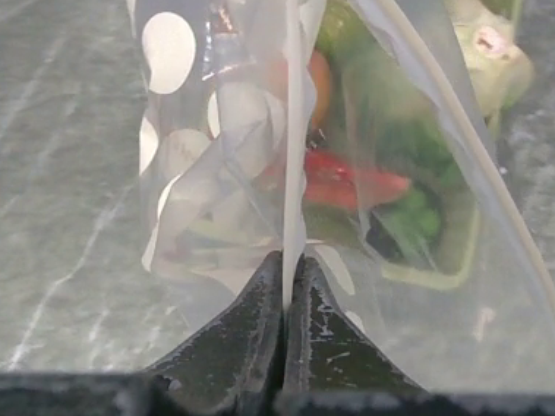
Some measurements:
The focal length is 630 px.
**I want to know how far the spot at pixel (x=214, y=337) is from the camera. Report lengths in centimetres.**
9.5 cm

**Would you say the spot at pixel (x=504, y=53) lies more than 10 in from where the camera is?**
yes

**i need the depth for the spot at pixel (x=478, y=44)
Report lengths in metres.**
0.363 m

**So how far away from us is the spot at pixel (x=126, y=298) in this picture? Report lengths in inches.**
20.0 in

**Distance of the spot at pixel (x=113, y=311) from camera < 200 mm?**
no

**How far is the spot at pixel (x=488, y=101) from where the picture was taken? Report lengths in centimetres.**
38.6 cm

